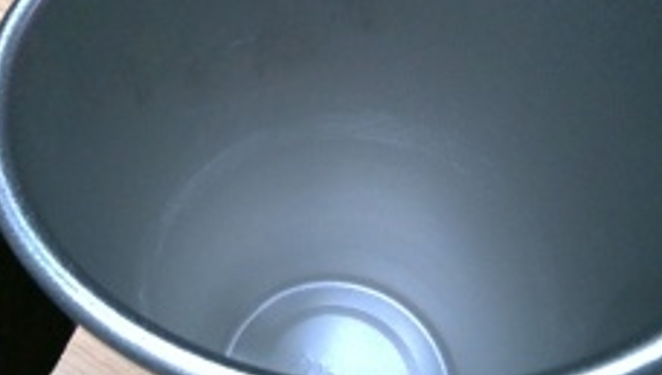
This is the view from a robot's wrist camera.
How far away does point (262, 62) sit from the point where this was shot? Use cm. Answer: 9.7cm
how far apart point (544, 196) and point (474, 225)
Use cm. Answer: 1.8cm
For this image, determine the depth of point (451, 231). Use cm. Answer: 11.7cm
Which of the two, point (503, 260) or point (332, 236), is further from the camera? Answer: point (332, 236)
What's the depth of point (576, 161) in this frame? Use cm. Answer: 8.9cm
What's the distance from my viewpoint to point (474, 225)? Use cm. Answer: 11.1cm
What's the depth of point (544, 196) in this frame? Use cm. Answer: 9.5cm
